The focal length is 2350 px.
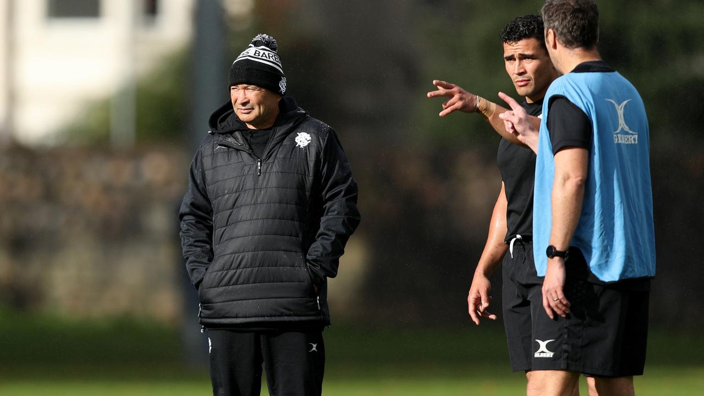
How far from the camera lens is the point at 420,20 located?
51062 mm

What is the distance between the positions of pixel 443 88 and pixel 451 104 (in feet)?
0.33

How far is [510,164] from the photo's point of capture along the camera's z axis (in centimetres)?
1071

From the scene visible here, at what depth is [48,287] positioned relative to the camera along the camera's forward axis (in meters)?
38.3

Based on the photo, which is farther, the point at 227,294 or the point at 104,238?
the point at 104,238

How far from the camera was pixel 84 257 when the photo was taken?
3866 cm

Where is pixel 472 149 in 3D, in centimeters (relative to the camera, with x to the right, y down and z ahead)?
(186, -75, 3622)

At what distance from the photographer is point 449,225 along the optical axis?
36.6 m

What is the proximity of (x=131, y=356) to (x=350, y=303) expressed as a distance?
338 inches

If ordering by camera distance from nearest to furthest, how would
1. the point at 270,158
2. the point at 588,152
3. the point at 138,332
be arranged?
the point at 588,152
the point at 270,158
the point at 138,332

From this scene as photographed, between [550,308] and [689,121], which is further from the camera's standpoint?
[689,121]

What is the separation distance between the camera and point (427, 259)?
36375 mm

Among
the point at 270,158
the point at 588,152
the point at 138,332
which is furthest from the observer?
the point at 138,332

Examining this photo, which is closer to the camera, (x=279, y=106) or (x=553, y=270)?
(x=553, y=270)

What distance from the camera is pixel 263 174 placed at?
35.0 ft

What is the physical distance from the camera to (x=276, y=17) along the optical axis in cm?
6650

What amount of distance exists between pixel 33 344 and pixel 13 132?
11.1 meters

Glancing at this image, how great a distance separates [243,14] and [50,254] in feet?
82.5

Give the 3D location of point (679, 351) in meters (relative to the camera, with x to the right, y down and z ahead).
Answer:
(4.04, 1.89, 28.92)

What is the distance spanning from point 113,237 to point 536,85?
2852 cm

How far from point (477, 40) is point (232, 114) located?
32.2 metres

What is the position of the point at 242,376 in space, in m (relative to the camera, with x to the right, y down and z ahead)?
(-0.49, 0.80, 10.54)

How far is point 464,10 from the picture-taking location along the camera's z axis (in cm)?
4547
